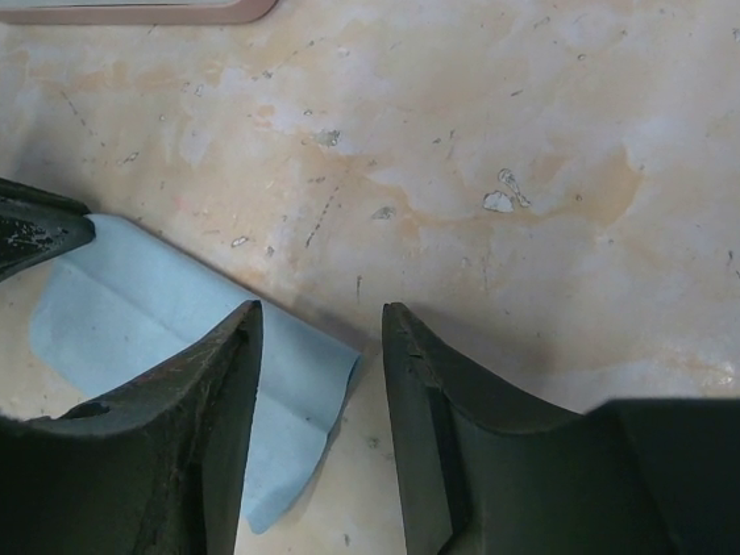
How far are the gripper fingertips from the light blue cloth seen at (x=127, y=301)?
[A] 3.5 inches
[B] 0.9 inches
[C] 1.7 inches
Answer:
A
